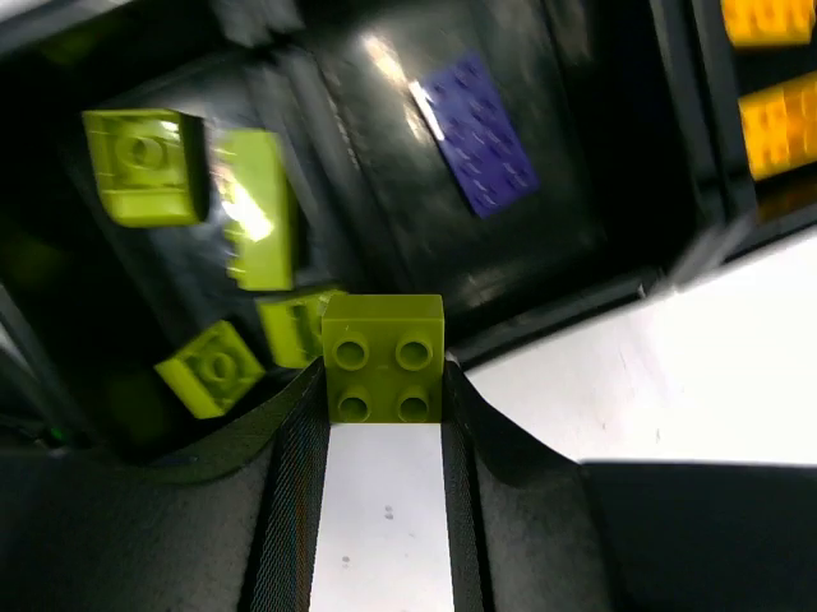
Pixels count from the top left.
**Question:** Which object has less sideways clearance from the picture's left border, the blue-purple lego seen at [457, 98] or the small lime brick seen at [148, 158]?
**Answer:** the small lime brick

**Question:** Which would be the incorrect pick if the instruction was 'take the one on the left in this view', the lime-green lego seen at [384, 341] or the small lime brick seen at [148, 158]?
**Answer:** the lime-green lego

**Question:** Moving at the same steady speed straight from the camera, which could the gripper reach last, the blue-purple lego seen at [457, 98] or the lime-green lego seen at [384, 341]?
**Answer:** the blue-purple lego

